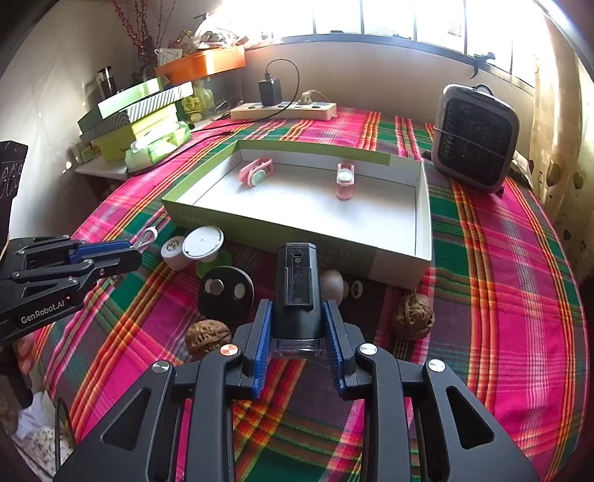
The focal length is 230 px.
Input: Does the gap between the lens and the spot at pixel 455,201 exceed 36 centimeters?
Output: no
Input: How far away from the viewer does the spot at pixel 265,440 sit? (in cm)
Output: 9.5 centimeters
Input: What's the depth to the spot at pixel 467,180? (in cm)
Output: 23.1 centimeters
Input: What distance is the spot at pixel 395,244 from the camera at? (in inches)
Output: 7.2 inches
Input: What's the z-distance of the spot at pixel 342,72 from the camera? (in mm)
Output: 480 millimeters
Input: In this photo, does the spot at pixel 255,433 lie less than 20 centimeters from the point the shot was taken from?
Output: yes
